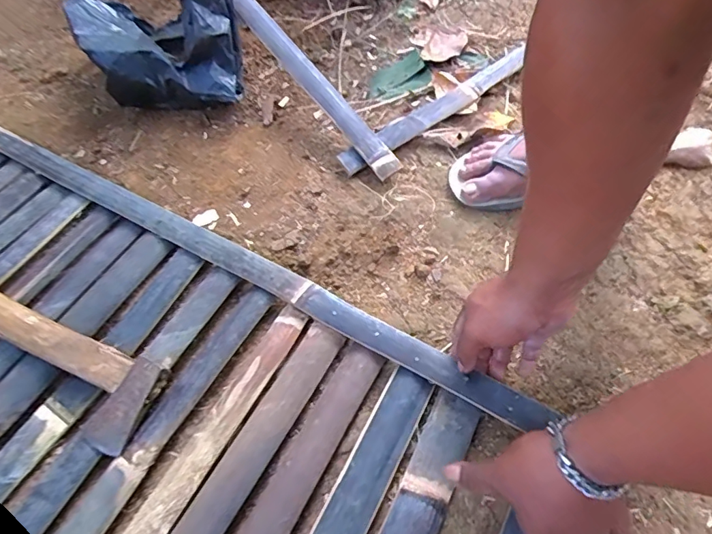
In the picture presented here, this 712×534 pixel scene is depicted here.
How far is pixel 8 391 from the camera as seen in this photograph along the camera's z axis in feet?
1.590

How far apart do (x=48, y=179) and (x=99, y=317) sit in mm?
228

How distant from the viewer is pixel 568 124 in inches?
11.76

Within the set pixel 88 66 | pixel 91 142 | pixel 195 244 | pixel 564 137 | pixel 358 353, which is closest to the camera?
pixel 564 137

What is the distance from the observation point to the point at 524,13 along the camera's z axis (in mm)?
845

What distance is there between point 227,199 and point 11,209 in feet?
0.851

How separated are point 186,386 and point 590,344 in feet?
1.423

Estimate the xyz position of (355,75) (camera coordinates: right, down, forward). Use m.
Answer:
(0.000, -0.299, 0.758)

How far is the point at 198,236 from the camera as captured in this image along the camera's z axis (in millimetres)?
573

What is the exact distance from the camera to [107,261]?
0.572m

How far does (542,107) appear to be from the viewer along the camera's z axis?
30.3 cm

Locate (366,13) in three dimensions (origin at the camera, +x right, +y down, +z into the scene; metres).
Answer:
(0.019, -0.436, 0.834)

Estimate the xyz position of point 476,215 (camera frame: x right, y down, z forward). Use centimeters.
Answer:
(15.4, -6.6, 61.0)

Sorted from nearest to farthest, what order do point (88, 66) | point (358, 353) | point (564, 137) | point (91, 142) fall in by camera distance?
point (564, 137) < point (358, 353) < point (91, 142) < point (88, 66)

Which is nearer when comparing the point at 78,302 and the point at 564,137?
the point at 564,137

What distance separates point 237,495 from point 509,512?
243 mm

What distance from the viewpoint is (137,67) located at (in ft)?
2.097

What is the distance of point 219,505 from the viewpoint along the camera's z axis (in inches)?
17.09

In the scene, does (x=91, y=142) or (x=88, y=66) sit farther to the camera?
(x=88, y=66)

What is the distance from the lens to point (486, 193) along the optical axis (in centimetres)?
60.9

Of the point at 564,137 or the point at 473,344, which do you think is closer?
the point at 564,137

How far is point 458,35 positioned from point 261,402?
66.8cm

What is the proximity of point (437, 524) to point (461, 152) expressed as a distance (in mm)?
461
